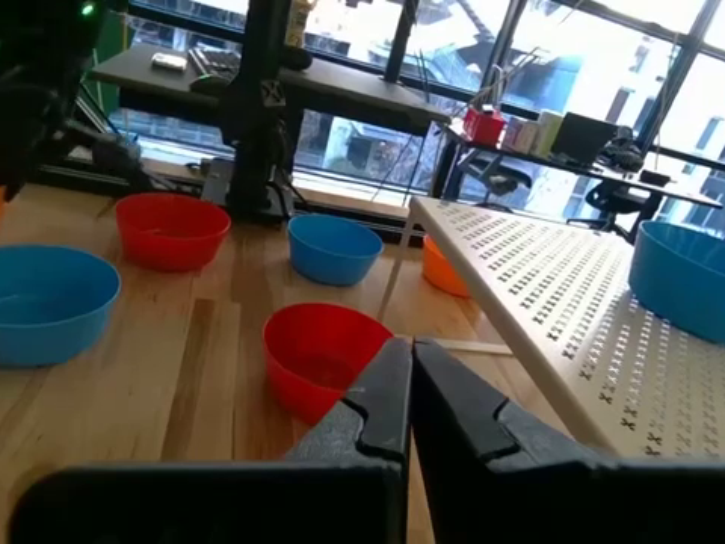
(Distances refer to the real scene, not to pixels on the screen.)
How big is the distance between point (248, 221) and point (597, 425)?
0.562 meters

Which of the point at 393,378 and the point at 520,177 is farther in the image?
the point at 520,177

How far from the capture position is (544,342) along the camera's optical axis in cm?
25.4

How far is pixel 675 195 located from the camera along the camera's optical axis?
9.046 feet

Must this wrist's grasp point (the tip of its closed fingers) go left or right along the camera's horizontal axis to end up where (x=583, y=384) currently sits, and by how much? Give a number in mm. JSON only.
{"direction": "right", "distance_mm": 92}

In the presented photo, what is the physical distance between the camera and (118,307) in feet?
1.455

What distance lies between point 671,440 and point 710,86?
4.571m

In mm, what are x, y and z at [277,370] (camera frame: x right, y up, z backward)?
(-63, -73, -361)

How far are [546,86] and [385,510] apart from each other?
3.901m

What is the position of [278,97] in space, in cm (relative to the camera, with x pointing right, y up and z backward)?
(-10.7, 22.3, -62.8)

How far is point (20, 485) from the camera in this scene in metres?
0.277

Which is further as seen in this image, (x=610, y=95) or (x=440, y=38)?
(x=610, y=95)

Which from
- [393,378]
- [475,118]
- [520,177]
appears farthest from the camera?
[520,177]

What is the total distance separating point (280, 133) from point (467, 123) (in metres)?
1.964

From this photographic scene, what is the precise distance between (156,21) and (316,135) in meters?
1.167

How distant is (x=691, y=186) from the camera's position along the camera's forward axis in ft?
13.291

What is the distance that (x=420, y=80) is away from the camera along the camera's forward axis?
337.7 cm

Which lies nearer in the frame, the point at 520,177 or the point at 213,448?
the point at 213,448

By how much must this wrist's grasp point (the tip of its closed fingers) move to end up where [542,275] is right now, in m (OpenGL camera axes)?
(0.115, 0.016, -0.234)

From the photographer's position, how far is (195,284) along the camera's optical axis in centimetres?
51.0

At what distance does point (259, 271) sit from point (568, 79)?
3575mm

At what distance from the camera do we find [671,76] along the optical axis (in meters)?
3.579

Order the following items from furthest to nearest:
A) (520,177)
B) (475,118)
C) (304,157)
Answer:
(304,157) → (520,177) → (475,118)

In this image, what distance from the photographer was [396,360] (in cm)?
9.1

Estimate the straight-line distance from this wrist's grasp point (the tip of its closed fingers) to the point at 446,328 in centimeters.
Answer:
46.1

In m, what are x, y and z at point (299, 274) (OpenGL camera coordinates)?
(-0.075, -0.003, -0.589)

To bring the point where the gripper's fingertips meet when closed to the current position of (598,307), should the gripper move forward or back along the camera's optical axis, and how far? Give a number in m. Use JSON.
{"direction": "forward", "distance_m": 0.207}
